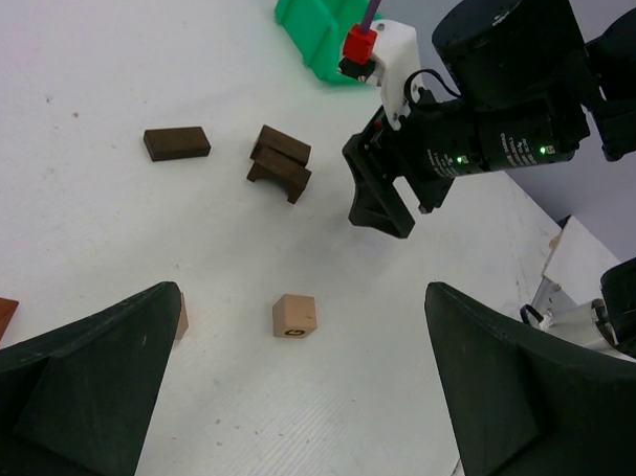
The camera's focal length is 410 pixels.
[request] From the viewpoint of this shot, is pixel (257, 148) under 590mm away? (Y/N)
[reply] Y.
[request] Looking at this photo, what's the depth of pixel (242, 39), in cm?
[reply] The camera is 59.0cm from pixel (242, 39).
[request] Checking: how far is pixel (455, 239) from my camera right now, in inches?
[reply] Around 22.1in.
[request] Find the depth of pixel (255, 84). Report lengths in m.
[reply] It's roughly 0.553m from the lens.
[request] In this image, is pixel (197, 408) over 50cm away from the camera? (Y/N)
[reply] N.
